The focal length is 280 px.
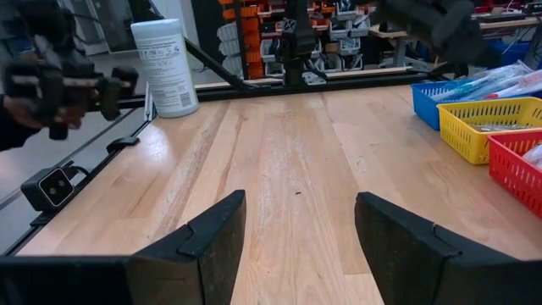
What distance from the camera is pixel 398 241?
0.07 meters

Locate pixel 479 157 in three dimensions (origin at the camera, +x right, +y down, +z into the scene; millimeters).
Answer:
(283, 4, 371)

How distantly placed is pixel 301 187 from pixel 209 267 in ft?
1.04

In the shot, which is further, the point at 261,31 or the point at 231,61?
the point at 231,61

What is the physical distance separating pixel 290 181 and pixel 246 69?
8.106 feet

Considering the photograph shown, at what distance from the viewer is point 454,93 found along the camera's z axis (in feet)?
1.59

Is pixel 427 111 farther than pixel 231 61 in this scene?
No

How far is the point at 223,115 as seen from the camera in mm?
635

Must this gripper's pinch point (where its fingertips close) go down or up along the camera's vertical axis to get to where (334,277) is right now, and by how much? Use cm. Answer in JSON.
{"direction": "down", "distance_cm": 9.6}

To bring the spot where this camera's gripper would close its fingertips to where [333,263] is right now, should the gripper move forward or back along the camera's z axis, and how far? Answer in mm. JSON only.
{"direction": "forward", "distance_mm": 157}

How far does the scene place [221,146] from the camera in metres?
0.51

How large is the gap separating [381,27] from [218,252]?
2351mm

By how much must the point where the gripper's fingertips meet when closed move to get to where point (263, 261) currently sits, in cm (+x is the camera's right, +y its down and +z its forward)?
(-2.0, 9.0, 16.6)

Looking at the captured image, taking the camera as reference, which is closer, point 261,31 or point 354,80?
point 354,80

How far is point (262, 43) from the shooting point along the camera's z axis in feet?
7.93

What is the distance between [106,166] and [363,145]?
17.53 inches

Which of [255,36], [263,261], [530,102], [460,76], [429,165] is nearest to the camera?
[263,261]

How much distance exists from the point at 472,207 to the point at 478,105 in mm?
208

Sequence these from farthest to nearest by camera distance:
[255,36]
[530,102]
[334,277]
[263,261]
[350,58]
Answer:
[255,36] → [350,58] → [530,102] → [263,261] → [334,277]

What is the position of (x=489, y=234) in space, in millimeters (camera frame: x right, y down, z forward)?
(222, 82, 278)

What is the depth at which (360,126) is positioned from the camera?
52.3 cm

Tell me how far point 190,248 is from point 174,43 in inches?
24.29

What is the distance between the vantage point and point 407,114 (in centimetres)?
54.8

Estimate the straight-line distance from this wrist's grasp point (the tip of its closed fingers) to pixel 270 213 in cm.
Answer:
23.3

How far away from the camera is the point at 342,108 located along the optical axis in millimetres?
606

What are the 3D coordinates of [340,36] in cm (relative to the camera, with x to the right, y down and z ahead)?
(51.6, -90.4, 209.2)

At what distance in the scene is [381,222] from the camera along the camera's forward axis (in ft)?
0.27
